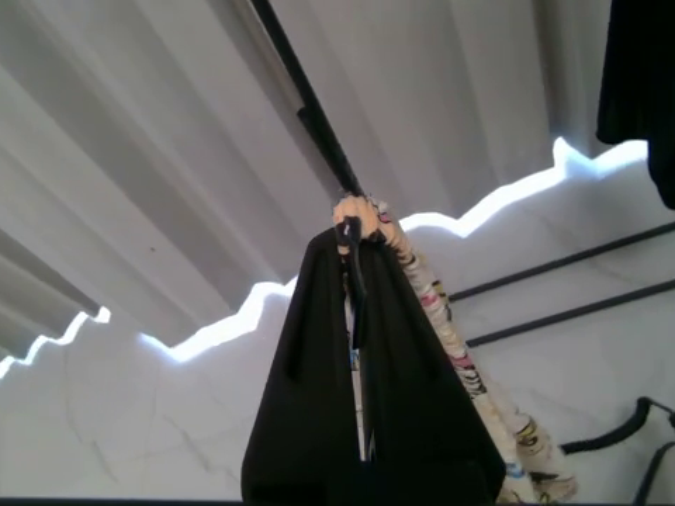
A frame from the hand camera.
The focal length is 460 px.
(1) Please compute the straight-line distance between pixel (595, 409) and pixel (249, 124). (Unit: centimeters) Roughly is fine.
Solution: Approximately 99 cm.
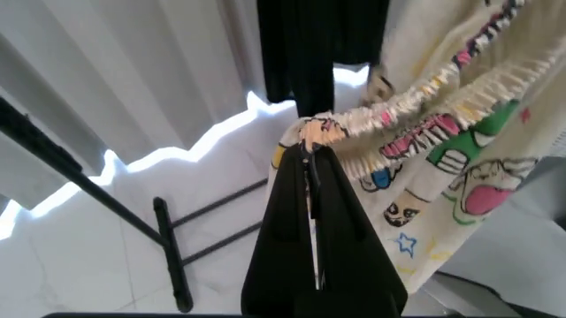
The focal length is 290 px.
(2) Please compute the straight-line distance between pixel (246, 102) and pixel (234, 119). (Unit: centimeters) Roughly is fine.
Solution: Approximately 8 cm.
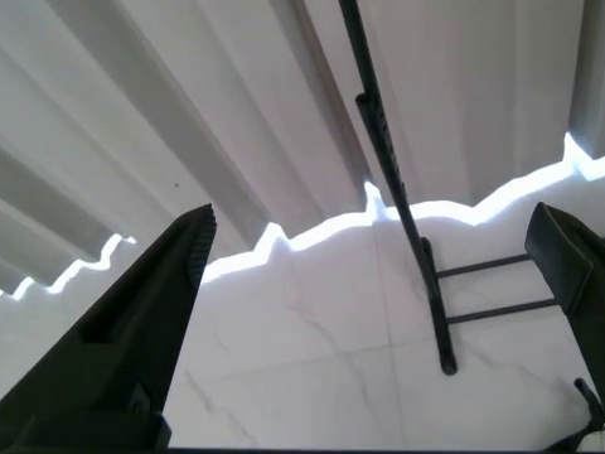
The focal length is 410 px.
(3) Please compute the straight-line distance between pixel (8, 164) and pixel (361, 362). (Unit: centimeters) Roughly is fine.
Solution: Approximately 114 cm.
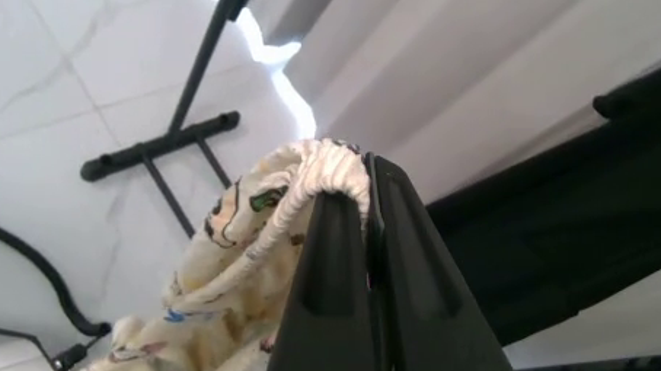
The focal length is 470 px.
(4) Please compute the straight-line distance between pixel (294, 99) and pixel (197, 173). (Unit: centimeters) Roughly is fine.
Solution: Approximately 34 cm.
